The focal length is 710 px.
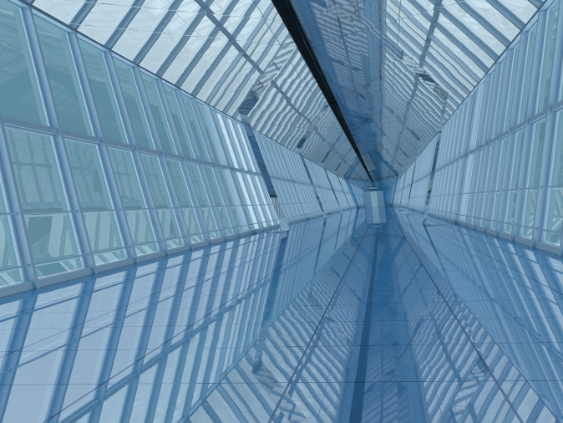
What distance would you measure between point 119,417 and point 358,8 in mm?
8534

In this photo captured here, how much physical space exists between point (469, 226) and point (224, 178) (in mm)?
19443

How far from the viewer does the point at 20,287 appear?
9432 mm

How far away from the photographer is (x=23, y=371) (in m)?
4.65

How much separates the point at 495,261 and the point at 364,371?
677 centimetres

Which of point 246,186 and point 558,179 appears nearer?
point 558,179

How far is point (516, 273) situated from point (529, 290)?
5.12 feet

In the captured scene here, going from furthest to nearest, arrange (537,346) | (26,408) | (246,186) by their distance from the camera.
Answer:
1. (246,186)
2. (537,346)
3. (26,408)

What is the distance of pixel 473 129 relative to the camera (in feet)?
80.7

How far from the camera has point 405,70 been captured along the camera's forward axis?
1801cm

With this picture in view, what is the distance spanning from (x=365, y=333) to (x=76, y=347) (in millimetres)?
1997

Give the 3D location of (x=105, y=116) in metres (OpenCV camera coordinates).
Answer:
(-8.16, -4.15, 33.03)

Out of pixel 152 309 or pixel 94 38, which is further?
pixel 94 38

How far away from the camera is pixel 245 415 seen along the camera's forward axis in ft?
11.6

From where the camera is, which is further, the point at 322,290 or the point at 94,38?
the point at 94,38

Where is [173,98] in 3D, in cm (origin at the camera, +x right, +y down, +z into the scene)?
(-560, -561, 3694)

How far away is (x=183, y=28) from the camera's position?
483 inches

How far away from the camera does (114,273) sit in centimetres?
1156

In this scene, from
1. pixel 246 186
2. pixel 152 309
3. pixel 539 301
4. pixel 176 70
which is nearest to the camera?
pixel 539 301

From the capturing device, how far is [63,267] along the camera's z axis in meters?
32.2

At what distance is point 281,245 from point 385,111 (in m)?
10.0

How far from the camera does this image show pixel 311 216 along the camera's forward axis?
45.0 m

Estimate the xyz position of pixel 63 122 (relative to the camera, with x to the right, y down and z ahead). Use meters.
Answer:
(-10.37, -3.96, 33.69)
